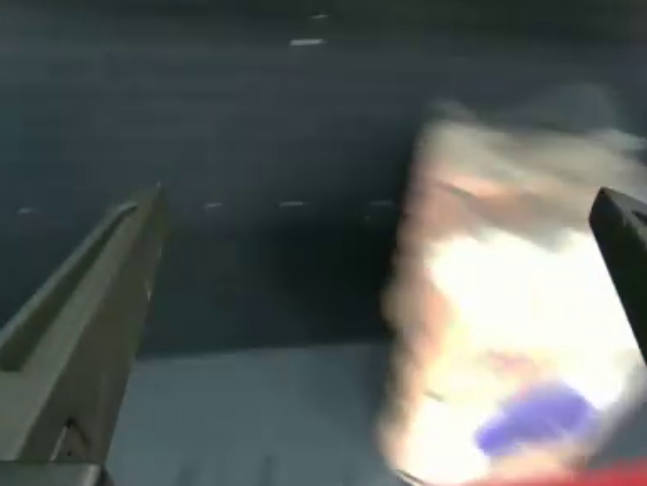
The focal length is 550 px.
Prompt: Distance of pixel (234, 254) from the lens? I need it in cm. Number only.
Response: 47.8

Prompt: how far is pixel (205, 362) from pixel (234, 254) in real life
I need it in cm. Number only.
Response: 9.2

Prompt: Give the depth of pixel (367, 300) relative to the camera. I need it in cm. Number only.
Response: 52.3

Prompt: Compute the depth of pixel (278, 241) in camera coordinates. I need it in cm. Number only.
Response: 47.6

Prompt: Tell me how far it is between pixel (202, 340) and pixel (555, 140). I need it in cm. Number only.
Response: 32.3

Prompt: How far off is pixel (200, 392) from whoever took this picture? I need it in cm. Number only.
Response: 43.1

